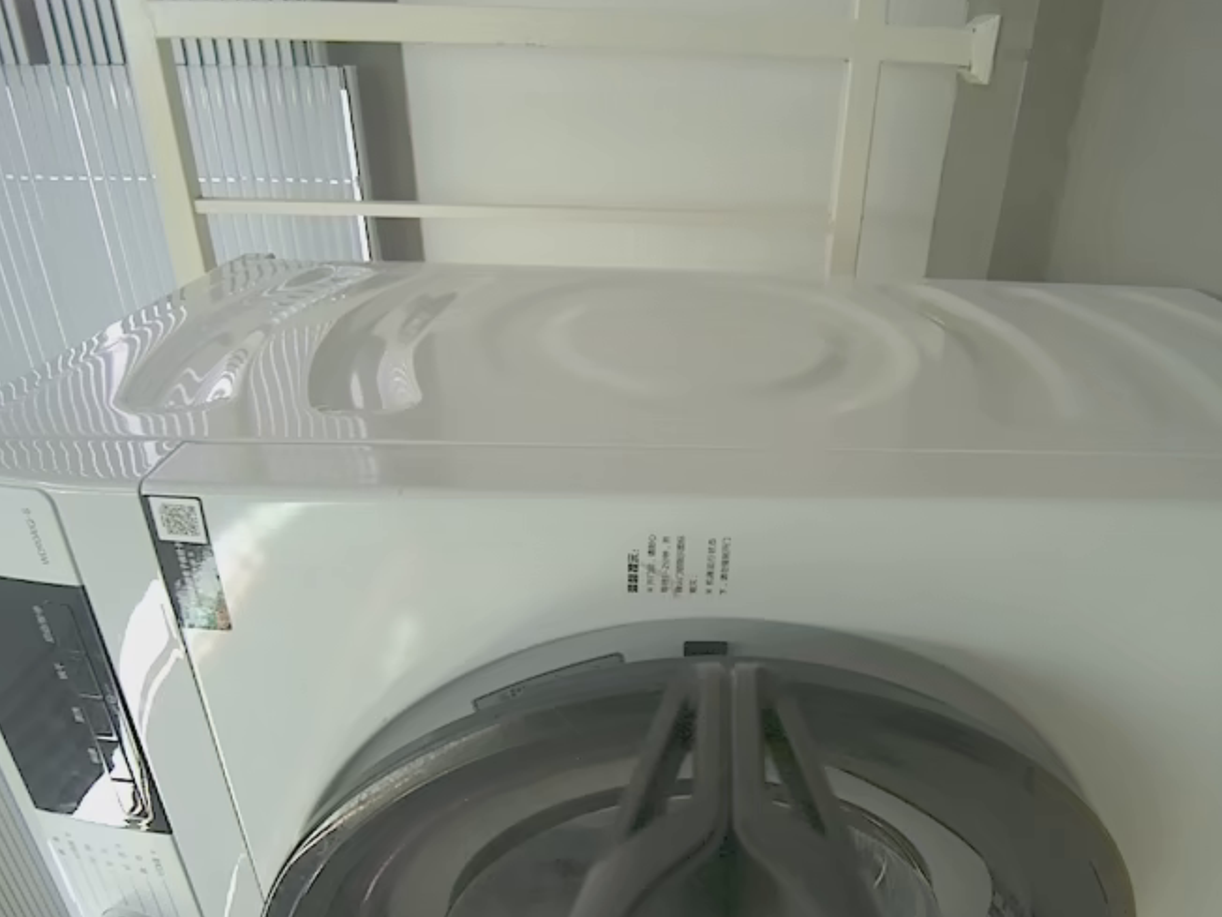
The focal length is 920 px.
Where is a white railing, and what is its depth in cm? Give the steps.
Position in the image: (859, 40)
Endpoints: (132, 75), (988, 75)
Span in pixels = 988 - 132 = 856 px
True span ≈ 90.4 cm
Depth = focal length × true span / span in pixels = 920 × 90.4 / 856 = 97.2 cm
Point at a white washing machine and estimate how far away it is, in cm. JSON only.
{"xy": [1149, 584], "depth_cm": 42.7}
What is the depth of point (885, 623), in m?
0.435
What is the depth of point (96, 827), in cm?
48.3
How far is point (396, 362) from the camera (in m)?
0.494
